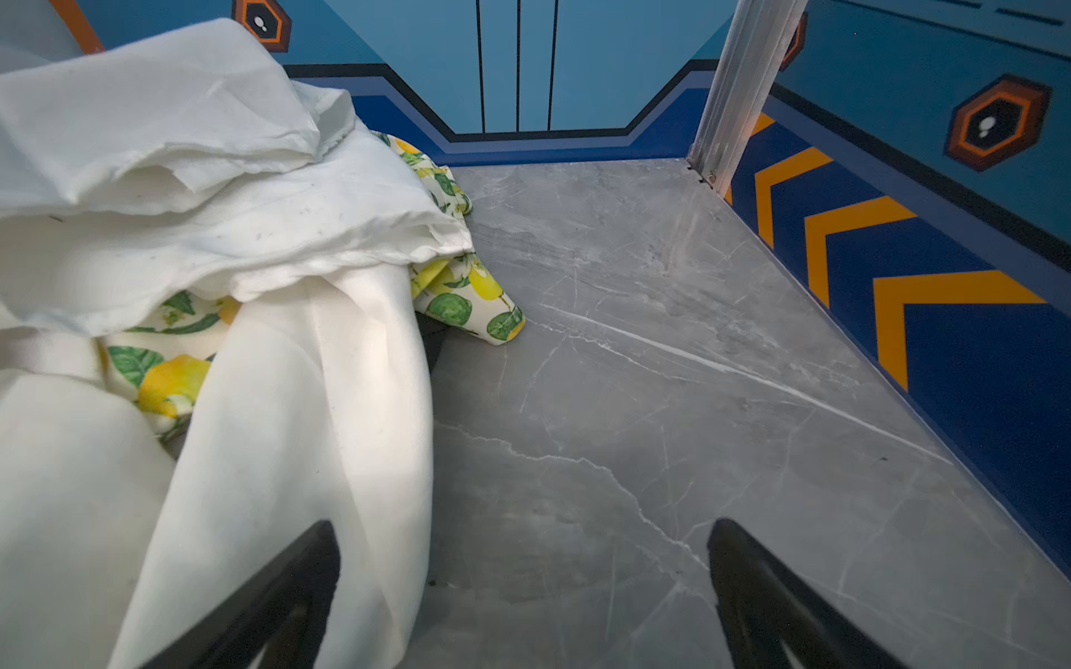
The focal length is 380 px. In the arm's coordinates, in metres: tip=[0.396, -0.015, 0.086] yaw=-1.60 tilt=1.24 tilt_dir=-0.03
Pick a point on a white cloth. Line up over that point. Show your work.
White cloth: pixel (135, 126)
Where the gripper would land: (517, 603)
Gap right in the picture ≈ -0.138 m
Gap up in the picture ≈ 0.113 m
Picture right, in the arm's axes = (cos(yaw), sin(yaw)) = (cos(-1.60), sin(-1.60)) = (-0.029, -1.000)
Picture up, in the arm's axes = (-sin(yaw), cos(yaw)) = (1.000, -0.029)
Move = gap right × picture right + gap up × picture up = -0.138 × (-0.029, -1.000) + 0.113 × (1.000, -0.029) = (0.117, 0.135) m
Goal = tip + move = (0.396, -0.015) + (0.117, 0.135) = (0.513, 0.120) m
Length of the move = √(0.117² + 0.135²) = 0.179 m
Lined up to begin with (within 0.02 m)? 0.179 ≥ 0.02, so no
